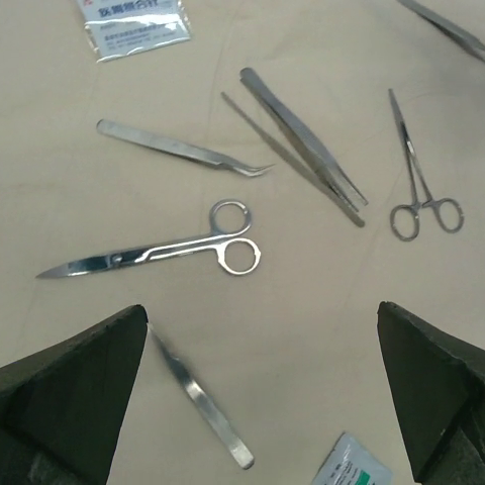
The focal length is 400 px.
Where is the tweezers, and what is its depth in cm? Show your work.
Location: (207, 157)
Edges: (97, 127), (264, 172)
Span in the image = √((264 - 97)² + (172 - 127)²) = 173 px
Physical span ≈ 11.4 cm
Depth = focal length · physical span / span in the image = 400 · 11.4 / 173 = 26.4 cm
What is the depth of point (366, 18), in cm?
32.9
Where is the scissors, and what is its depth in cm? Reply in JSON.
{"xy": [218, 239], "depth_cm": 26.3}
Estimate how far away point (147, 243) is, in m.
0.251
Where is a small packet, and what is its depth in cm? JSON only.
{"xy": [123, 27], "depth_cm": 26.7}
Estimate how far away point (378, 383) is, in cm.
27.2
